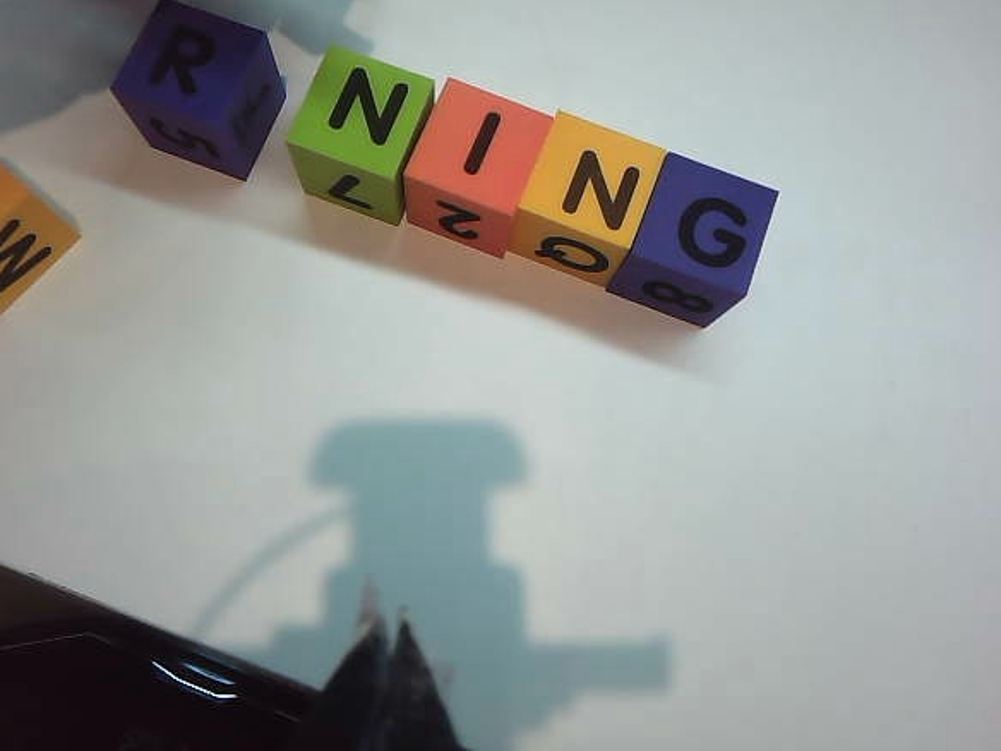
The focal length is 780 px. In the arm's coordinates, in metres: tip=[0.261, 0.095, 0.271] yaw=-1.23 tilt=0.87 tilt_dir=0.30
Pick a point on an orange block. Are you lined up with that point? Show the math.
Orange block: pixel (480, 141)
Spot straight below the gripper: (422, 606)
Error right in the image ≈ 0.019 m
Error up in the image ≈ 0.191 m
Image right, in the arm's axes = (cos(yaw), sin(yaw)) = (cos(-1.23), sin(-1.23)) = (0.334, -0.942)
Image up, in the arm's axes = (-sin(yaw), cos(yaw)) = (0.942, 0.334)
Move = error right * image right + error up * image up = 0.019 * (0.334, -0.942) + 0.191 * (0.942, 0.334) = (0.186, 0.046) m
Target = tip + move = (0.261, 0.095) + (0.186, 0.046) = (0.447, 0.141) m
Distance to move = sqrt(0.186^2 + 0.046^2) = 0.192 m
Lined up (within 0.02 m)? 0.192 >= 0.02, so no
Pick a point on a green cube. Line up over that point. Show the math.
Green cube: pixel (362, 115)
Spot straight below the gripper: (422, 606)
Error right in the image ≈ -0.032 m
Error up in the image ≈ 0.200 m
Image right, in the arm's axes = (cos(yaw), sin(yaw)) = (cos(-1.23), sin(-1.23)) = (0.334, -0.942)
Image up, in the arm's axes = (-sin(yaw), cos(yaw)) = (0.942, 0.334)
Move = error right * image right + error up * image up = -0.032 * (0.334, -0.942) + 0.200 * (0.942, 0.334) = (0.178, 0.097) m
Target = tip + move = (0.261, 0.095) + (0.178, 0.097) = (0.439, 0.192) m
Distance to move = sqrt(0.178^2 + 0.097^2) = 0.203 m
Lined up to begin with (within 0.02 m)? 0.203 >= 0.02, so no
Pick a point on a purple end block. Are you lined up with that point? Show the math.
Purple end block: pixel (199, 83)
Spot straight below the gripper: (422, 606)
Error right in the image ≈ -0.103 m
Error up in the image ≈ 0.213 m
Image right, in the arm's axes = (cos(yaw), sin(yaw)) = (cos(-1.23), sin(-1.23)) = (0.334, -0.942)
Image up, in the arm's axes = (-sin(yaw), cos(yaw)) = (0.942, 0.334)
Move = error right * image right + error up * image up = -0.103 * (0.334, -0.942) + 0.213 * (0.942, 0.334) = (0.166, 0.168) m
Target = tip + move = (0.261, 0.095) + (0.166, 0.168) = (0.427, 0.263) m
Distance to move = sqrt(0.166^2 + 0.168^2) = 0.236 m
Lined up (within 0.02 m)? 0.236 >= 0.02, so no
